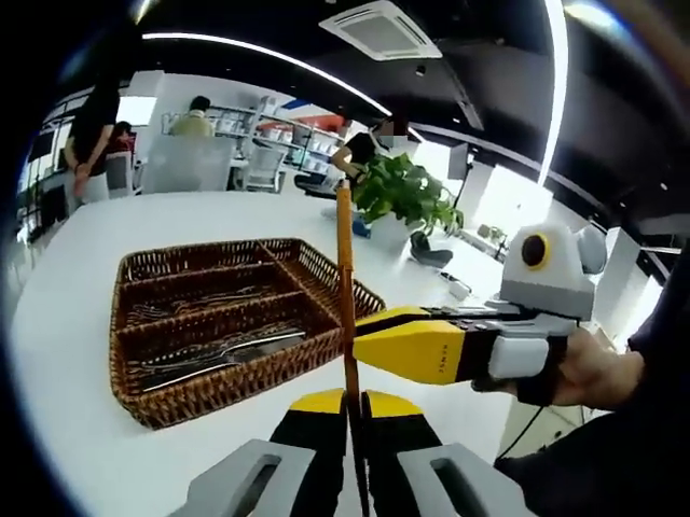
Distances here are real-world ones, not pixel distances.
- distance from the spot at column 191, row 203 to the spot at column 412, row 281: 77.3 cm
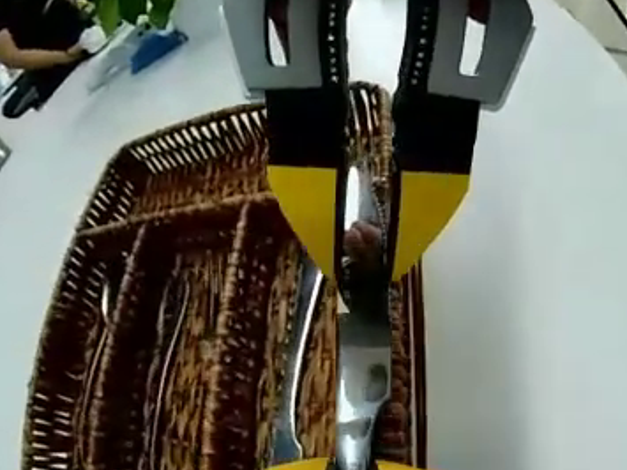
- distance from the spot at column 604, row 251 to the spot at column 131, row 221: 31.7 cm
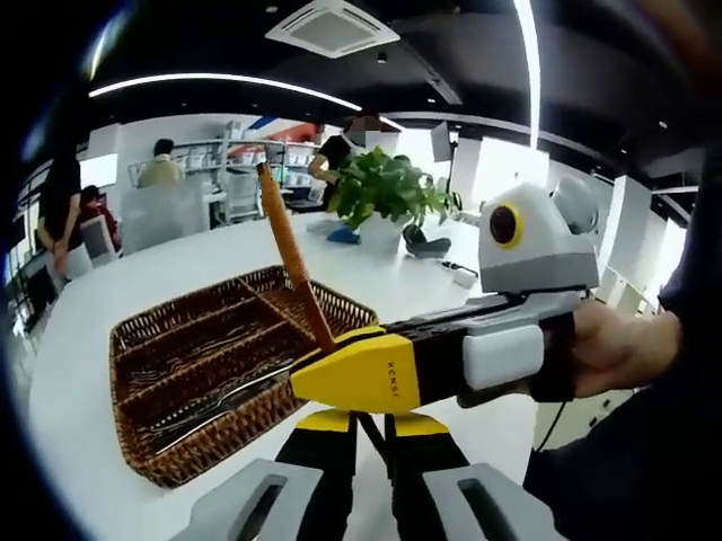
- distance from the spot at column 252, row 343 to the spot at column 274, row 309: 6.8 cm
